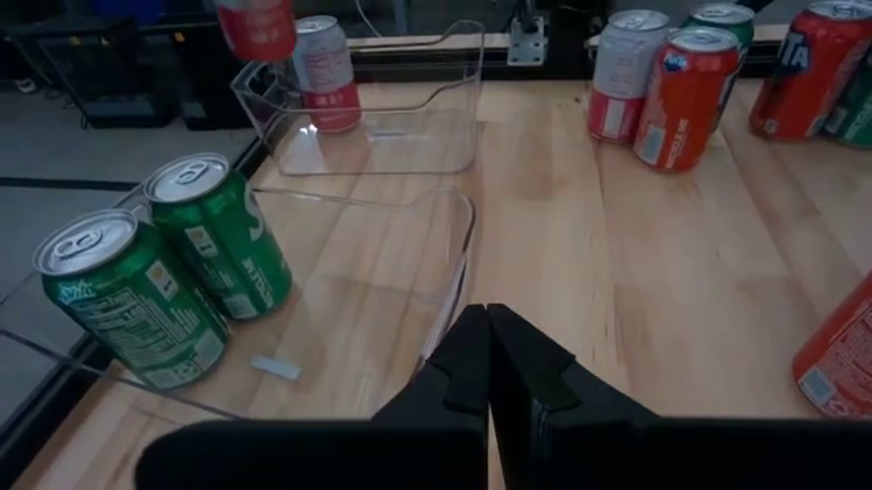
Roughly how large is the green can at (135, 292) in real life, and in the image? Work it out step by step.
True size ≈ 12.6 cm
Endpoints: (62, 228), (215, 363)
Apparent size = √((215 − 62)² + (363 − 228)²) = 204 px
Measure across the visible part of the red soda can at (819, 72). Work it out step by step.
True size ≈ 6.6 cm
Endpoints: (780, 54), (845, 84)
Apparent size = √((845 − 780)² + (84 − 54)²) = 72 px
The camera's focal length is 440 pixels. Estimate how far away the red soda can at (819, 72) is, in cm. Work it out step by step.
Depth = focal length × true size / apparent size = 440 × 6.6 / 72 = 40.3 cm
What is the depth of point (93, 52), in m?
2.309
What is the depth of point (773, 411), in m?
0.272
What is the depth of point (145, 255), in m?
0.250
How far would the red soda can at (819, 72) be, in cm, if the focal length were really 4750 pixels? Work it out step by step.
Depth = focal length × true size / apparent size = 4750 × 6.6 / 72 = 435.4 cm
